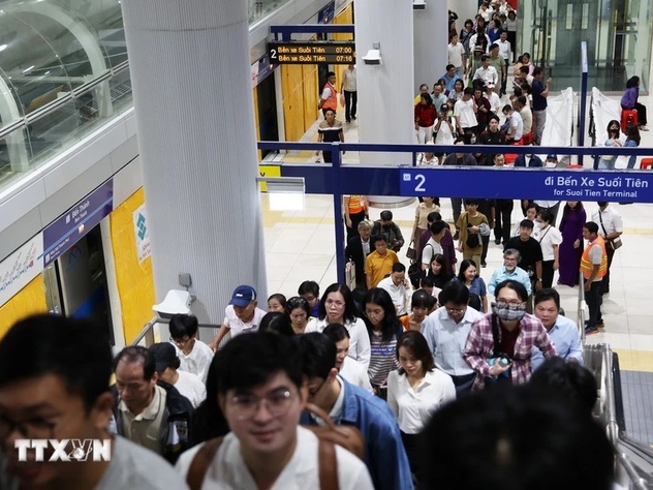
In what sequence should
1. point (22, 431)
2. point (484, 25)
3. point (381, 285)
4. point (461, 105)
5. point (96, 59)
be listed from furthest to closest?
point (484, 25) → point (461, 105) → point (96, 59) → point (381, 285) → point (22, 431)

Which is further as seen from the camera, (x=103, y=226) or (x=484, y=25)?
(x=484, y=25)

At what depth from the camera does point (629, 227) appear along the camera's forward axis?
50.3ft

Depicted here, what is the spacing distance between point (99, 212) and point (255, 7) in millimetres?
7868

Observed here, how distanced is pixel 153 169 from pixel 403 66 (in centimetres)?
835

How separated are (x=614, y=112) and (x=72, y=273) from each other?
1199 cm

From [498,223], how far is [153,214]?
6824 mm

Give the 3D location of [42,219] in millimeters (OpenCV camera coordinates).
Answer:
(-2857, -255, 10114)

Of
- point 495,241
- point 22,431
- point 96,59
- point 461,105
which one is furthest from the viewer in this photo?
point 461,105

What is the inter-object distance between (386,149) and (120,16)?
189 inches

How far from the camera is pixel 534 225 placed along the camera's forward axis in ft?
38.8

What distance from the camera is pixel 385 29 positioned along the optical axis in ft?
53.3

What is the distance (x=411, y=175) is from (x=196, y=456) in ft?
24.0

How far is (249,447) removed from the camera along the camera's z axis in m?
2.60

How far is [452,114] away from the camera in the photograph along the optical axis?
19440 mm

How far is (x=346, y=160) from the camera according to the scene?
20.0m

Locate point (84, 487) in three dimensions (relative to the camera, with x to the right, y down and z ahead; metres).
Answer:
(-0.56, 0.56, 2.31)

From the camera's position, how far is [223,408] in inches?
107

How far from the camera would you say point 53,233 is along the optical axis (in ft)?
33.9

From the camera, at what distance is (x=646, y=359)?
441 inches

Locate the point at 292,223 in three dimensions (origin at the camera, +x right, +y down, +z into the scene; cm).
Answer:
(-55, -35, 1655)

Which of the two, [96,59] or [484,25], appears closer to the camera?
[96,59]

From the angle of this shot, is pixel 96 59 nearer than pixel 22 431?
No
